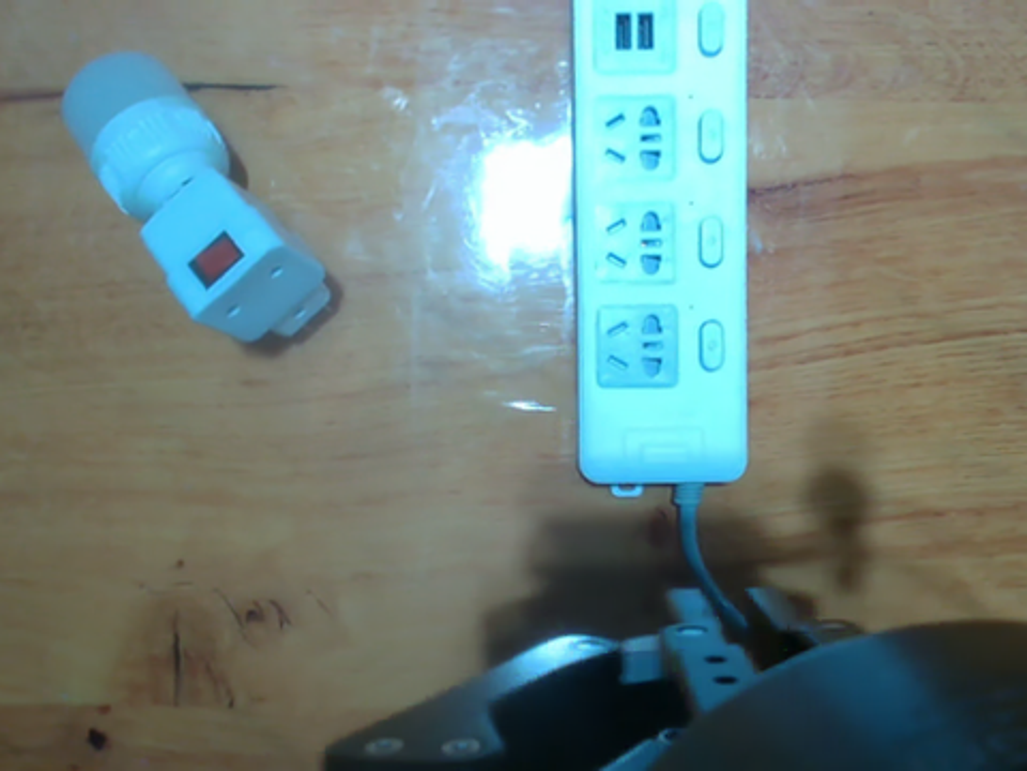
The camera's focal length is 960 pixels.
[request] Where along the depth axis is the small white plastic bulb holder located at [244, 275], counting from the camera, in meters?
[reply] Approx. 0.347 m
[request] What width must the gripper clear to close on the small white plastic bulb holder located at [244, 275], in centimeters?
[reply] Approx. 3.9 cm
